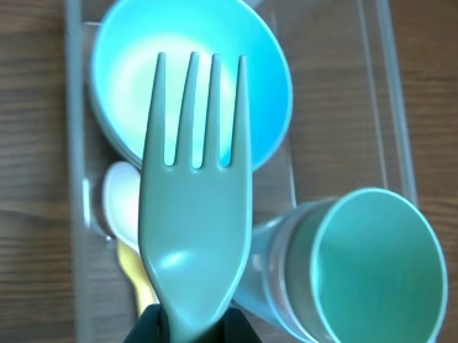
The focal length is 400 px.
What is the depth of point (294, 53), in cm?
31.1
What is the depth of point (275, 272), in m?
0.19
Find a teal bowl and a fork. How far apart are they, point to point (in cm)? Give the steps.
Teal bowl: at (178, 17), depth ≈ 24.6 cm
Fork: at (194, 211), depth ≈ 9.5 cm
Offset across the image ≈ 10.8 cm
Depth offset = 24.6 − 9.5 = 15.1 cm
Distance = √(offset across the image² + depth offset²) = √(10.8² + 15.1²) = 18.6 cm
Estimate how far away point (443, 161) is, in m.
0.38
